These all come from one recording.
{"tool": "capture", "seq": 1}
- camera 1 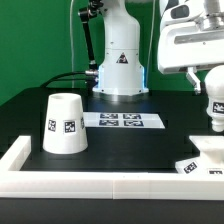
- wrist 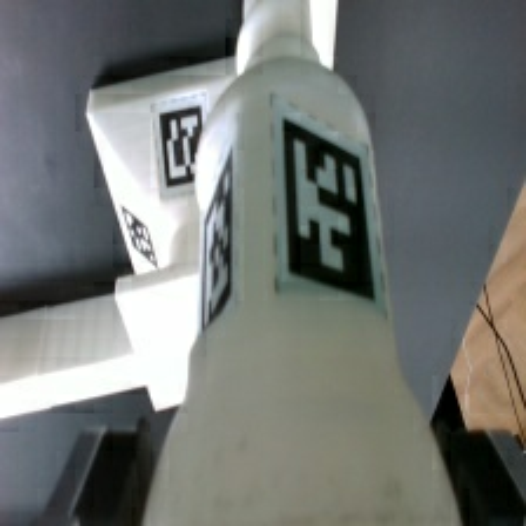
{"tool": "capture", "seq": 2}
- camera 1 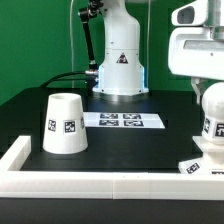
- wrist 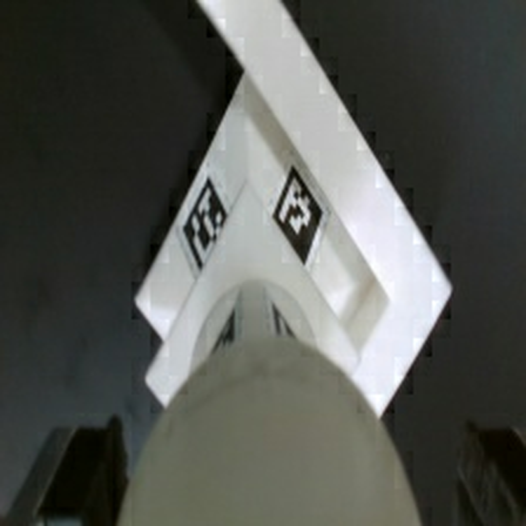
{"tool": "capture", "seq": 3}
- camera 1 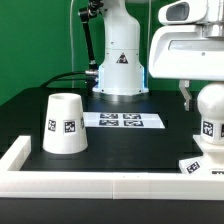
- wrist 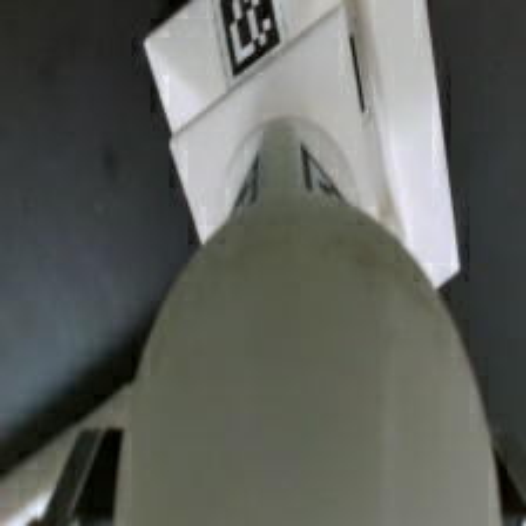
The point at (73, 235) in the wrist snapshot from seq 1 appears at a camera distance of 21.9 cm.
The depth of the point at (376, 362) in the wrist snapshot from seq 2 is 16.9 cm.
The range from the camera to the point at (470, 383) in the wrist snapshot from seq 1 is 197.2 cm.
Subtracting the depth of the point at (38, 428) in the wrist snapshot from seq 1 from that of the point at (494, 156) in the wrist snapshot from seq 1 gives -6.5 cm.
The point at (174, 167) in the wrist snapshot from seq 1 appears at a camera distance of 18.4 cm.
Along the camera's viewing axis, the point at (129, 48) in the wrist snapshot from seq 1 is 17.4 cm out.
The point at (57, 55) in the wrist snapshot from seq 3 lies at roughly 16.5 cm from the camera.
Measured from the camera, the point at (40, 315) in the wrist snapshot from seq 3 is 19.6 cm away.
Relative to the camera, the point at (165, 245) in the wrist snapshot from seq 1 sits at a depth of 19.5 cm.
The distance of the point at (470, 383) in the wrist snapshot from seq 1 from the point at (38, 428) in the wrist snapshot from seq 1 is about 211.5 cm.
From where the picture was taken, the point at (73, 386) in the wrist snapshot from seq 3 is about 20.7 cm away.
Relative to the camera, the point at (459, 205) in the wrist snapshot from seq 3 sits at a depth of 19.0 cm.
